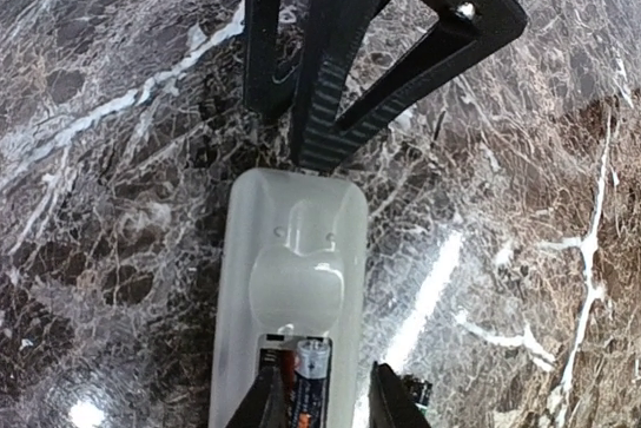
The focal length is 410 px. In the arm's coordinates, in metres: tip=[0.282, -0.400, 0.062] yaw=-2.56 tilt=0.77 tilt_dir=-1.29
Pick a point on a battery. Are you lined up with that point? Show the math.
Battery: pixel (312, 351)
Going straight down, the gripper lands at: (306, 368)
Error right in the picture ≈ 0.002 m
Error up in the picture ≈ 0.006 m
Picture right, in the arm's axes = (cos(yaw), sin(yaw)) = (cos(-2.56), sin(-2.56)) = (-0.836, -0.549)
Picture up, in the arm's axes = (-sin(yaw), cos(yaw)) = (0.549, -0.836)
Move = error right * picture right + error up * picture up = 0.002 * (-0.836, -0.549) + 0.006 * (0.549, -0.836) = (0.002, -0.006) m
Target = tip + move = (0.282, -0.400) + (0.002, -0.006) = (0.284, -0.406) m
Length of the move = sqrt(0.002^2 + (-0.006)^2) = 0.006 m
Lined up (within 0.02 m)? 0.006 < 0.02, so yes
